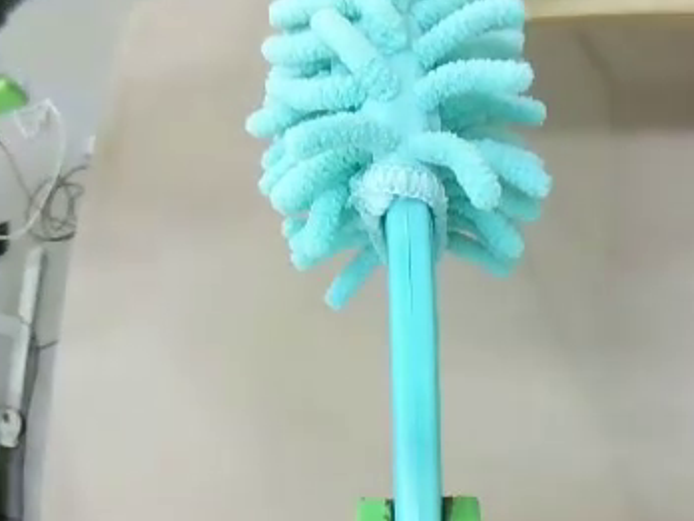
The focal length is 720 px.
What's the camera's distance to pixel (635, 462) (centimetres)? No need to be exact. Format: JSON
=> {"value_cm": 39}
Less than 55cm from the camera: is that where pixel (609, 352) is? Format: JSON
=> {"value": true}
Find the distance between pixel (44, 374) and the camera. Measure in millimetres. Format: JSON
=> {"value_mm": 1890}
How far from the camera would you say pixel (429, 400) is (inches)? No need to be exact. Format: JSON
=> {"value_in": 5}
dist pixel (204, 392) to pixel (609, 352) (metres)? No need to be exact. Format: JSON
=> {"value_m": 0.31}
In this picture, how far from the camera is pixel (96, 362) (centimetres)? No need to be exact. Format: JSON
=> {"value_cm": 62}
